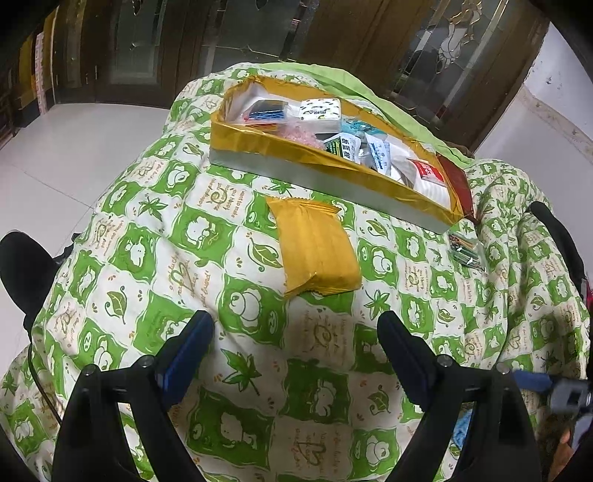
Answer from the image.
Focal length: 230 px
**Question:** Can you estimate how far the spot at 418,390 is from the spot at 358,271? [metres]
**Answer:** approx. 0.099 m

**Question:** Can you estimate how far the spot at 434,94 is from the spot at 139,263? [metres]
**Answer:** approx. 1.225 m

**Question:** Can you estimate how far the spot at 352,375 is from the spot at 251,437? [metres]
**Answer:** approx. 0.076 m

**Question:** How far does the camera sit from the spot at 434,94? [metres]
**Answer:** approx. 0.739 m

**Question:** From the camera's viewpoint, is the spot at 295,76 closer in than the spot at 358,271? Answer yes or no.
**Answer:** no

**Question:** Seen from the camera, which is farther off, the spot at 251,437 or the spot at 352,375?
**Answer:** the spot at 352,375

**Question:** How far into the scene is the spot at 139,263, counting from the camera? [metres]
**Answer:** approx. 0.127 m

**Question:** How far off is the spot at 418,390 from whoever took this picture? [metres]
**Answer:** approx. 0.062 m

